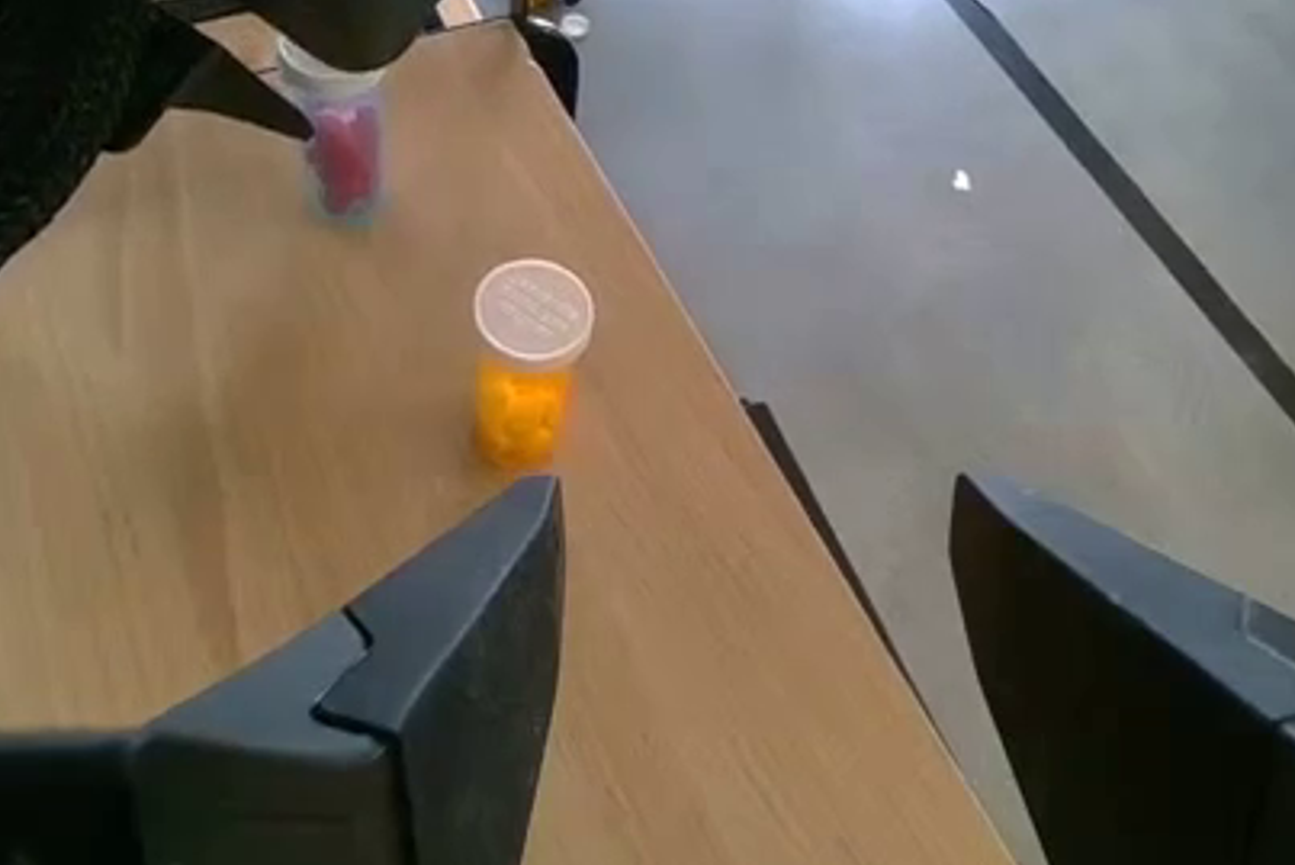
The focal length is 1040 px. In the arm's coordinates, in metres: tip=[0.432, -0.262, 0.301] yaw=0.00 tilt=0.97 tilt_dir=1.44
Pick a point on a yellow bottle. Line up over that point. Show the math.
Yellow bottle: pixel (531, 291)
Spot straight below the gripper: (597, 798)
Offset right in the image ≈ -0.027 m
Offset up in the image ≈ 0.091 m
Image right, in the arm's axes = (cos(yaw), sin(yaw)) = (cos(0.00), sin(0.00)) = (1.000, 0.000)
Image up, in the arm's axes = (-sin(yaw), cos(yaw)) = (0.000, 1.000)
Move = offset right · image right + offset up · image up = -0.027 · (1.000, 0.000) + 0.091 · (0.000, 1.000) = (-0.027, 0.091) m
New position = tip + move = (0.432, -0.262) + (-0.027, 0.091) = (0.405, -0.171) m
Distance to move = √((-0.027)² + 0.091²) = 0.095 m
Lined up before the move (within 0.02 m)? 0.095 ≥ 0.02, so no
